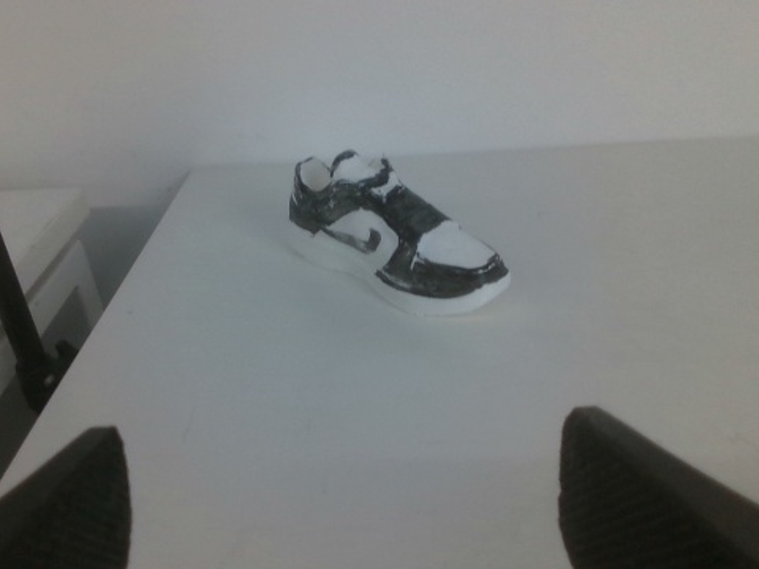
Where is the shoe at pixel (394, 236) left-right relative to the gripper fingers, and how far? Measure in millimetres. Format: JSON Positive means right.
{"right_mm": 36}
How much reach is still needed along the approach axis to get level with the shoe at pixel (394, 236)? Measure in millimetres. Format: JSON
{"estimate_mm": 305}
